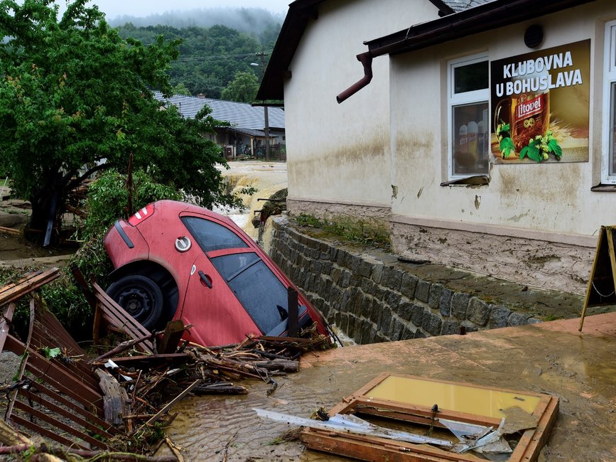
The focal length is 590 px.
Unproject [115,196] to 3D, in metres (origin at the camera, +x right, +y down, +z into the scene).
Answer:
(-3.33, -0.60, 10.17)

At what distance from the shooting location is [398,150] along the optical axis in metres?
9.39

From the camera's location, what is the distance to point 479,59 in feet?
26.0

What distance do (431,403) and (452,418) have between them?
290mm

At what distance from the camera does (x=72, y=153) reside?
12861mm

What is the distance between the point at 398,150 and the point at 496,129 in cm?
205

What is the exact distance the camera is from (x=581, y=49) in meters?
6.38

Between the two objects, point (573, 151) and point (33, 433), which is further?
point (573, 151)

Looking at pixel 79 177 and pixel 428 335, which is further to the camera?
pixel 79 177

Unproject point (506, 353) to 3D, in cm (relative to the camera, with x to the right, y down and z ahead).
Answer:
(166, 103, 490)

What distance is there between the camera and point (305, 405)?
387 cm

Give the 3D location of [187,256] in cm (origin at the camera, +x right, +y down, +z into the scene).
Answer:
(-144, 31, 700)

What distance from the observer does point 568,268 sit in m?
6.59

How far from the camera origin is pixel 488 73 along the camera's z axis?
7.75m

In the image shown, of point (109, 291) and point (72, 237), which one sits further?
point (72, 237)

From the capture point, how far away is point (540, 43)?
268 inches

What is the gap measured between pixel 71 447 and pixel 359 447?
1.41 m

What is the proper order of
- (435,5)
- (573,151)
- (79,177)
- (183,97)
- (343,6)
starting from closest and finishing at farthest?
(573,151), (435,5), (343,6), (79,177), (183,97)

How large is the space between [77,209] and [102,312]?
10.5 meters

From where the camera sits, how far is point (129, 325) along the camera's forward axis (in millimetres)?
5674

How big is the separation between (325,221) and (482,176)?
6.86m

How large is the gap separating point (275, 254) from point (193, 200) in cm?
322

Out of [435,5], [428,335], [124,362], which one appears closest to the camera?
[124,362]
